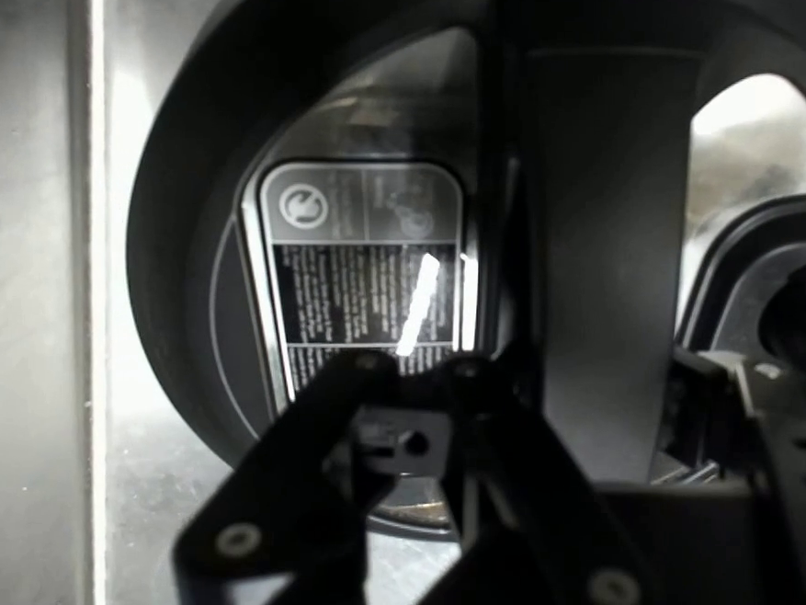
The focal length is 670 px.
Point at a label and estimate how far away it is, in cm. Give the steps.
Pixel: (362, 220)
Opposite edges: (271, 283), (458, 257)
Size in the image = √((458 − 271)² + (283 − 257)²) = 189 px
Real size ≈ 4.6 cm
Depth = focal length × real size ÷ size in the image = 670 × 4.6 ÷ 189 = 16.3 cm
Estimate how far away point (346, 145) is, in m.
0.149
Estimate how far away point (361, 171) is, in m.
0.152
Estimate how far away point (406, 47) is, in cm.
13.9
